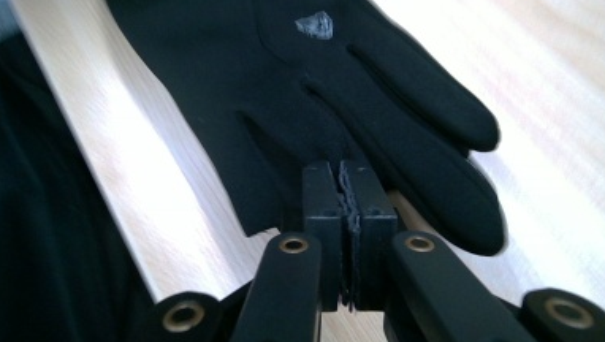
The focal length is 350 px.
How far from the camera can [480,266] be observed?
0.447 ft

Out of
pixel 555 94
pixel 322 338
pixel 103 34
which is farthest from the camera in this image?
pixel 103 34

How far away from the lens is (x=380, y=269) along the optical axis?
3.03 inches

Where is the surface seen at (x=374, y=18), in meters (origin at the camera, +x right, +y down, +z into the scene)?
(0.035, -0.074, 0.165)

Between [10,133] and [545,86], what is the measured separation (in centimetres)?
28.2

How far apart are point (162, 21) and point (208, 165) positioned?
77mm

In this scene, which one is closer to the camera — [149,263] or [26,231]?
[149,263]

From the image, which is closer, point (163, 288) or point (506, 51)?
point (163, 288)

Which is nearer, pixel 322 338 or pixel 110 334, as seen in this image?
pixel 322 338

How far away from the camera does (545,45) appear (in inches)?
6.49

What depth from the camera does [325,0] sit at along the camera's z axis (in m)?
0.17

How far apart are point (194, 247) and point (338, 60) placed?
0.346ft

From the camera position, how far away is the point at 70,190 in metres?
0.19

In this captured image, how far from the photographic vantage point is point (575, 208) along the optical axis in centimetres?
14.3

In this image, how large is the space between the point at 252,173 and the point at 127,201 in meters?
0.06

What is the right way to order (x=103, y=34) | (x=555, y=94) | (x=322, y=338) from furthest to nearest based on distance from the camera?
(x=103, y=34) > (x=555, y=94) > (x=322, y=338)

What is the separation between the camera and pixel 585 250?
0.14m

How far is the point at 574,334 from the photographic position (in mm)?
49

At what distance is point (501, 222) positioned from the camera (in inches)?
4.51

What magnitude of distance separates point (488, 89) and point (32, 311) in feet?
0.77

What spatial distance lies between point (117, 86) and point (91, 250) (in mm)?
85

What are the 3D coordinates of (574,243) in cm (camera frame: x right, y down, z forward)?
(11.1, 3.0, 14.0)

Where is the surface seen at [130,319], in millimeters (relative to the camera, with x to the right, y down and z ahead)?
(-85, 73, 171)
